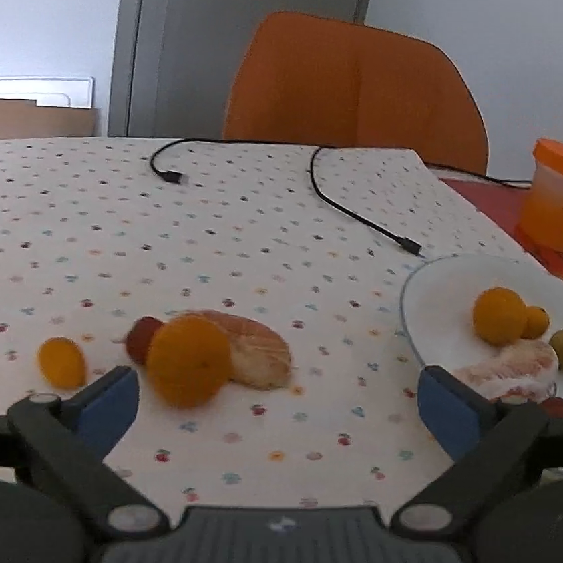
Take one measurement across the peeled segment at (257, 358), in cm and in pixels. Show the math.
Real size ≈ 5.3 cm
Edges: (223, 312), (279, 388)
Size in the image = √((279 - 223)² + (388 - 312)²) = 94 px
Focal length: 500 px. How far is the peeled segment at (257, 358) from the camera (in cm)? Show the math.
Depth = focal length · real size / size in the image = 500 · 5.3 / 94 = 28.2 cm
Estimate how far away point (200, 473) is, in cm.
20.9
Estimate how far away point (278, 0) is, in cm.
163.0
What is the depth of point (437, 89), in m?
0.845
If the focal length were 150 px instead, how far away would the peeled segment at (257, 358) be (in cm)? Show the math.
Depth = focal length · real size / size in the image = 150 · 5.3 / 94 = 8.5 cm
